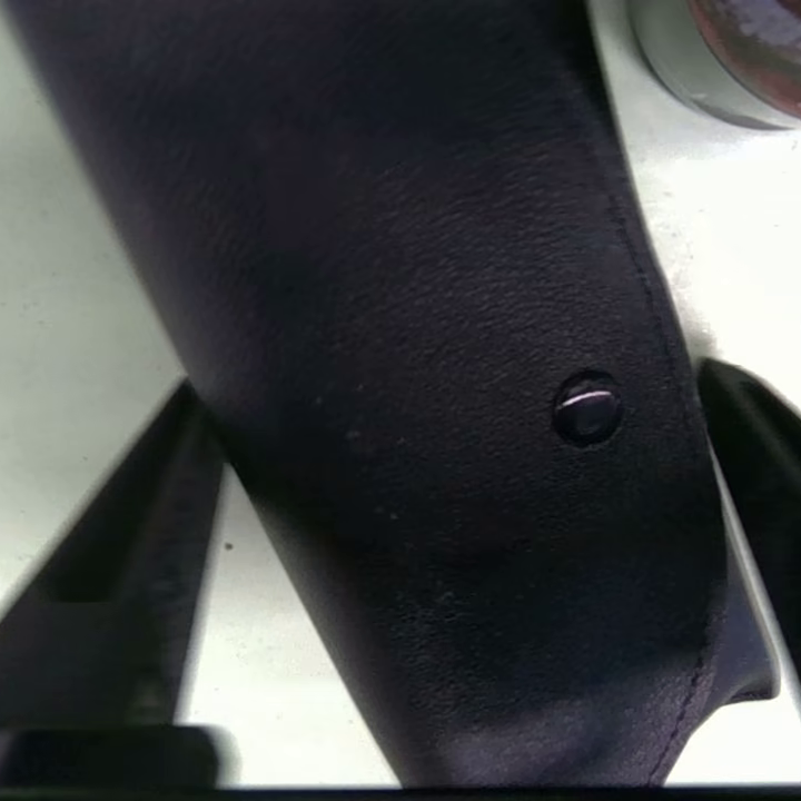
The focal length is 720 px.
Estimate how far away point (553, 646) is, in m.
0.101
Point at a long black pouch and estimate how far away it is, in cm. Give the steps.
Pixel: (409, 334)
Edge pixels: (222, 445), (645, 234)
Size in pixels = sqrt((645 - 222)^2 + (445 - 234)^2) = 473 px
Actual size ≈ 6.1 cm
Depth = focal length * actual size / size in pixels = 720 * 6.1 / 473 = 9.3 cm
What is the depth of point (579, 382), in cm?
9.1
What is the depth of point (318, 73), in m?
0.077
